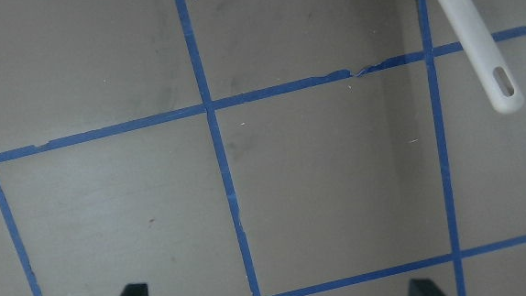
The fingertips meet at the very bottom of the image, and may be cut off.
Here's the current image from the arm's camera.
### What move in the plane normal to the approach direction makes the tool tip face the brush handle located at (492, 70) head-on? (Unit: m)
Right by 0.205 metres and up by 0.097 metres

### I need the approach-axis distance from the fingertips to the brush handle located at (492, 70). (Unit: m)
0.220 metres

